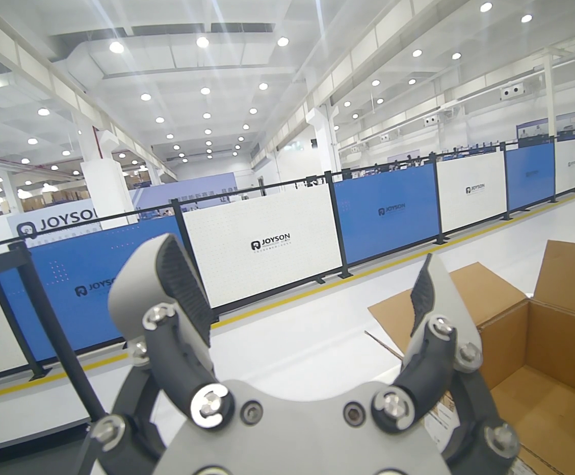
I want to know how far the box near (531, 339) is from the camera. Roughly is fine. About 42 centimetres
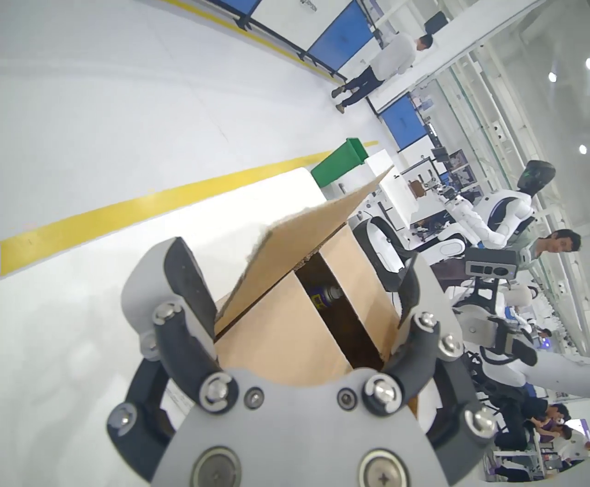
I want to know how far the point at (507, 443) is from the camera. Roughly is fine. About 244 centimetres
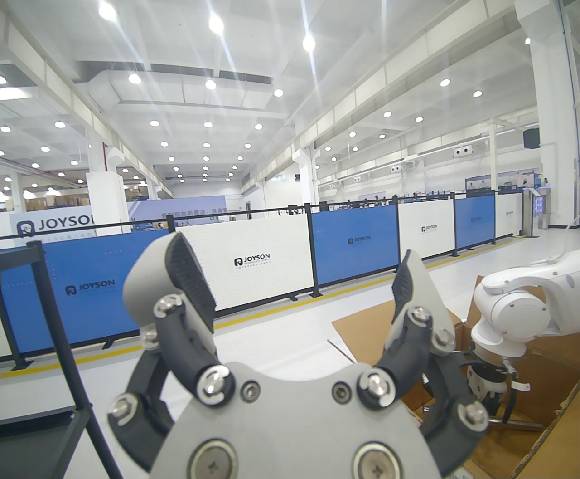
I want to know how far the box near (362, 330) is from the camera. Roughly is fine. About 47 centimetres
